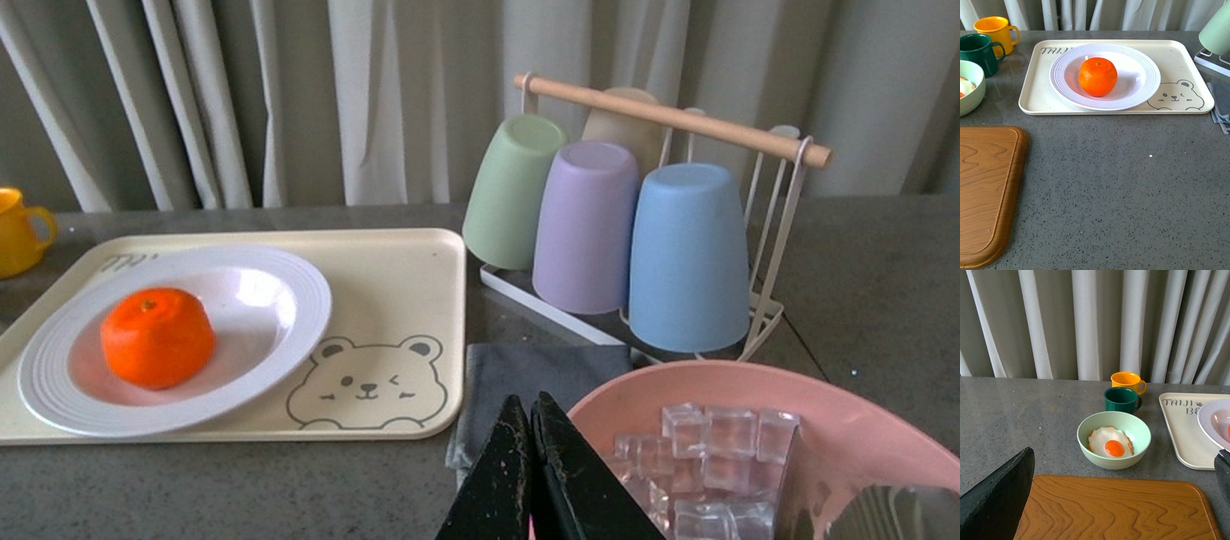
### Give me the depth of the wooden board at (1114, 509). Roughly is fine.
31 centimeters

### which is deeper the spot at pixel (1150, 347) or the spot at pixel (1158, 474)
the spot at pixel (1150, 347)

### dist the spot at pixel (1136, 476) to the wooden board at (1114, 509)? Roughly is fine.
8 centimeters

